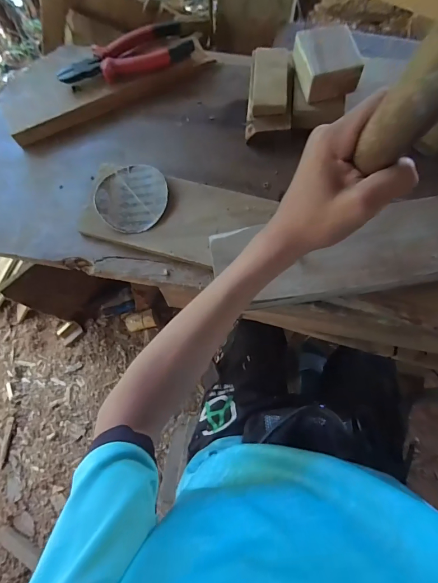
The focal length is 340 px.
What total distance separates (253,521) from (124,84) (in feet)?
1.755

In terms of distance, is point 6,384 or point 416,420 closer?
point 416,420

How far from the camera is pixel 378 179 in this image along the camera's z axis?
0.635 ft

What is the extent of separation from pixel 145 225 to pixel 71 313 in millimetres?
787

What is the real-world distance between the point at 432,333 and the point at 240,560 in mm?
303

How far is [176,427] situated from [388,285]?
0.439 meters

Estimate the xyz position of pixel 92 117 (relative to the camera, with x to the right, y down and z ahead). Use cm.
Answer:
(-18.2, -25.1, 48.6)

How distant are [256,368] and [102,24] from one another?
62.5 cm

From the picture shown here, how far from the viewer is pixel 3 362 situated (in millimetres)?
1336

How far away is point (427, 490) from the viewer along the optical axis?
96.7 centimetres

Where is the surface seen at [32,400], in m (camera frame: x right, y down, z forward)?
(-0.646, 0.380, 1.170)

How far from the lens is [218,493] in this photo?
0.949 feet

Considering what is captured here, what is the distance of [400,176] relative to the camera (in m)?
0.191

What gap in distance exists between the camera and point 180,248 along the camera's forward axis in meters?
0.401

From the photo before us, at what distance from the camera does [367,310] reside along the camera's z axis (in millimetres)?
374

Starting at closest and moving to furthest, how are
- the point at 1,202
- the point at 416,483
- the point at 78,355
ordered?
1. the point at 1,202
2. the point at 416,483
3. the point at 78,355

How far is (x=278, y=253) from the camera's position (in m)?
0.236

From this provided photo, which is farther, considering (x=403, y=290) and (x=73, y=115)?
(x=73, y=115)

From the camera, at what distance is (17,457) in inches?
43.57

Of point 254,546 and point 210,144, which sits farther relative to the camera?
point 210,144

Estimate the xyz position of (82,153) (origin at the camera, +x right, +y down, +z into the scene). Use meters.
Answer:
(-0.192, -0.194, 0.475)

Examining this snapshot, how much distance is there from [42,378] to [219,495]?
1.115 m

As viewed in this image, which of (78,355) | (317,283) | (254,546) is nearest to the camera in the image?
(254,546)
